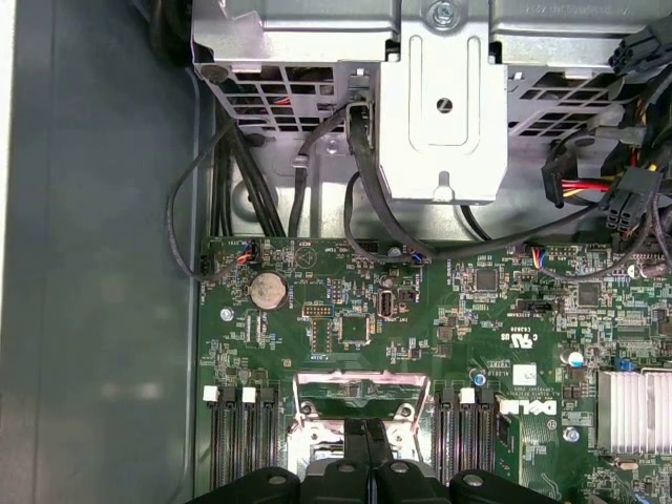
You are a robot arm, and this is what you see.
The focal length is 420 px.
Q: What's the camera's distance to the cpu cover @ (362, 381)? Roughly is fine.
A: 232 mm
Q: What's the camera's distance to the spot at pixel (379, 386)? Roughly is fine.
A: 232 mm
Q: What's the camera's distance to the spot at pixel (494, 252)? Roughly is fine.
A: 235 mm
